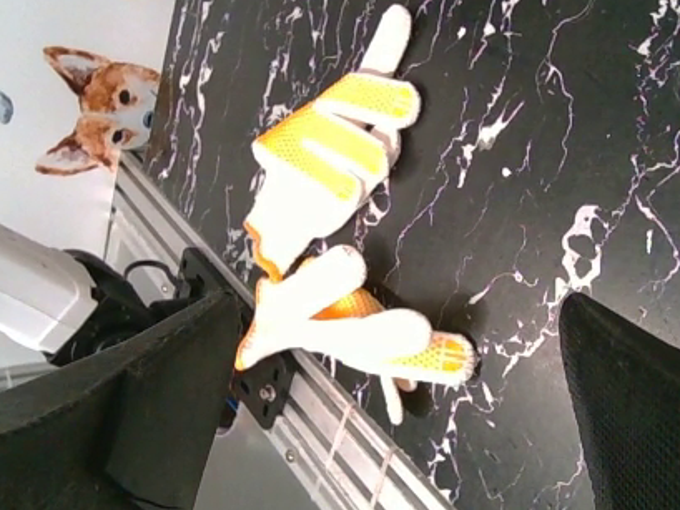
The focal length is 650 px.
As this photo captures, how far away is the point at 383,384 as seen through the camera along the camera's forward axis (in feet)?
1.34

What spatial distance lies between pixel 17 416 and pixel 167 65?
26.54 inches

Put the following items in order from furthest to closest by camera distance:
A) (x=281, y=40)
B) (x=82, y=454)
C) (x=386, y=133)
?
(x=281, y=40) → (x=386, y=133) → (x=82, y=454)

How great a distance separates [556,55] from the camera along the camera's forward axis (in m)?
0.32

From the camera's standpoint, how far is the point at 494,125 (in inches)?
14.08

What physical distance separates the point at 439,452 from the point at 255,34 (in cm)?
37.3

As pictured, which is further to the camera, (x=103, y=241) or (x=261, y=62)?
(x=103, y=241)

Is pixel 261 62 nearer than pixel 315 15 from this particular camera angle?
No

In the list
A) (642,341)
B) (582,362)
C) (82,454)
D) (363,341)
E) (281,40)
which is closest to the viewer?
(82,454)

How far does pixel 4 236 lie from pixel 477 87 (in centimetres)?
31.5

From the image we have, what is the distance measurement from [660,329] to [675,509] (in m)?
0.23

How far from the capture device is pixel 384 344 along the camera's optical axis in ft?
1.25

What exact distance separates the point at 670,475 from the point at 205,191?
1.925 ft

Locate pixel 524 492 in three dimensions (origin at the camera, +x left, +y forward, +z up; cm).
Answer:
(-10.0, 35.1, -12.9)

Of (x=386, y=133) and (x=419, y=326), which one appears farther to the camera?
(x=386, y=133)

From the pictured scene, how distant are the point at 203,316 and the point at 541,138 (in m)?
0.26

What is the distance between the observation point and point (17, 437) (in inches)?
2.83

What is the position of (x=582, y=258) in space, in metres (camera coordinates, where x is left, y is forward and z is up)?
(-0.121, 0.316, -0.002)

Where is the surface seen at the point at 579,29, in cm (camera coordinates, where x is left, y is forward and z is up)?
(-12.0, 31.2, 11.4)

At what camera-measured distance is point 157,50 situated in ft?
2.52

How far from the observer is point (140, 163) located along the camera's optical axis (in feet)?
2.52

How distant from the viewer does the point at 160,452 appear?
0.348 ft

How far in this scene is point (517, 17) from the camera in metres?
0.34
